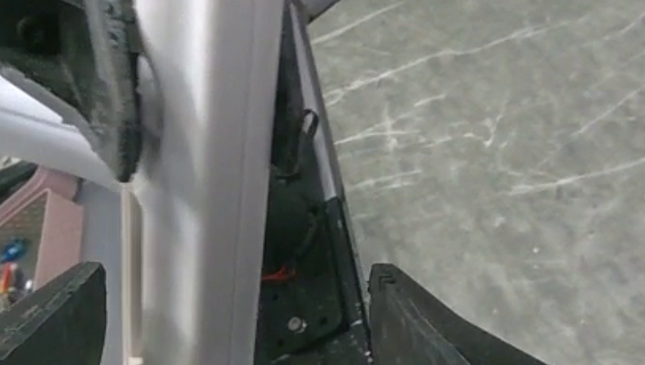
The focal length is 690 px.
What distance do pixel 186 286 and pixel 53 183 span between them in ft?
2.45

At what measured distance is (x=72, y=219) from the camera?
2.560ft

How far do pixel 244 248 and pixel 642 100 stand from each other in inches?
15.14

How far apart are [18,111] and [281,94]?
0.39m

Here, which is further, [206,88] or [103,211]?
[103,211]

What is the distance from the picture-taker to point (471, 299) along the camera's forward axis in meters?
0.44

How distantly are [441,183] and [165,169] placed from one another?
40.2 cm

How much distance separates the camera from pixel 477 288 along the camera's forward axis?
444 mm

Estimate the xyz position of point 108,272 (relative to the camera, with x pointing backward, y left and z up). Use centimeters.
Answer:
(-71.0, 22.7, -9.5)

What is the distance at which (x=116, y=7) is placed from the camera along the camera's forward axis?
0.11 metres

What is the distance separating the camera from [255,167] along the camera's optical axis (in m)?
0.12

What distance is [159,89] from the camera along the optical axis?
113 mm

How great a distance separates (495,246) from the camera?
451 millimetres

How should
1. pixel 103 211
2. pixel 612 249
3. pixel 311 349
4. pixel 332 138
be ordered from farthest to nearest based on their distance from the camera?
pixel 103 211, pixel 332 138, pixel 311 349, pixel 612 249

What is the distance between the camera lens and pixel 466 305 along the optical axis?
1.450ft

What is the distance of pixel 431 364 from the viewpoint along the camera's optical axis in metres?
0.09

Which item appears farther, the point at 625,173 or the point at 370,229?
the point at 370,229

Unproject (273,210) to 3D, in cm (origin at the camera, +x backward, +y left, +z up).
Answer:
(-52.7, 3.9, -2.1)

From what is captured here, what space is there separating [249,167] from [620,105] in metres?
0.39

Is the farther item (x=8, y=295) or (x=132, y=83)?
(x=8, y=295)

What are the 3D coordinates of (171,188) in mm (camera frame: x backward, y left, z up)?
(-117, 26, -1)

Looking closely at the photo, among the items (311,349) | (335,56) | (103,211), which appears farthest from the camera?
(103,211)

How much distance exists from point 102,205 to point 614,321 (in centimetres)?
57.9
